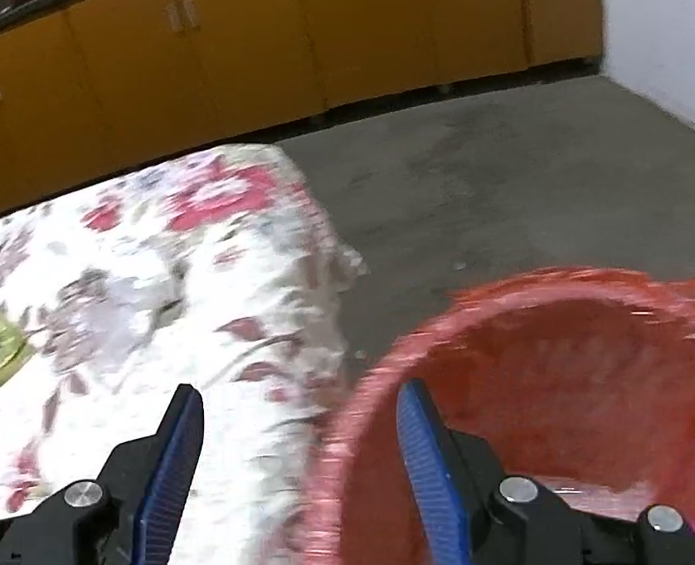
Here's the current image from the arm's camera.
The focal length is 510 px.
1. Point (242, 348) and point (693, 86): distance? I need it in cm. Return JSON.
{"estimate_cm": 170.0}
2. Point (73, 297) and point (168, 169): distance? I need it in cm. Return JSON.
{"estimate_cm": 19.0}
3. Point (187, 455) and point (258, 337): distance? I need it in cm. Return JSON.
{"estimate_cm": 21.1}
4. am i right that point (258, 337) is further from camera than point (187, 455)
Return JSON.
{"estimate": true}
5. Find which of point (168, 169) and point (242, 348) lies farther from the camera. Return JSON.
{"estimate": "point (168, 169)"}
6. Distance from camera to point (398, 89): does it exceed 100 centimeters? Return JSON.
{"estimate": true}
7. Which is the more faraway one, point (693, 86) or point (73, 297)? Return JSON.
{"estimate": "point (693, 86)"}
